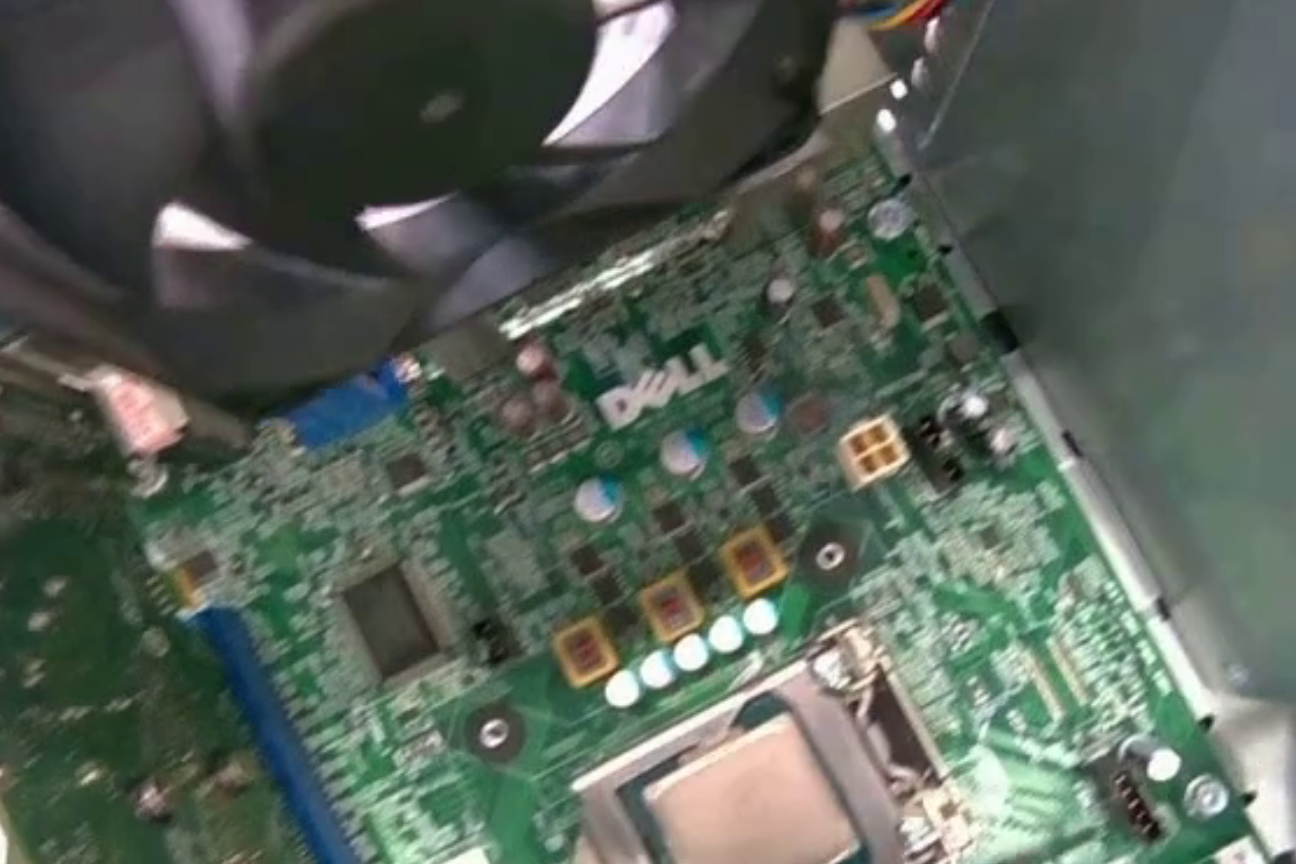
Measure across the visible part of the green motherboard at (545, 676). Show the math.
Actual span ≈ 18.3 cm
Edges: (10, 827), (1087, 525)
Span in the image = √((1087 - 10)² + (827 - 525)²) = 1119 px
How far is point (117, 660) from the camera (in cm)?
14.4
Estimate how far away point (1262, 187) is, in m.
0.114
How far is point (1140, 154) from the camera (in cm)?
13.2
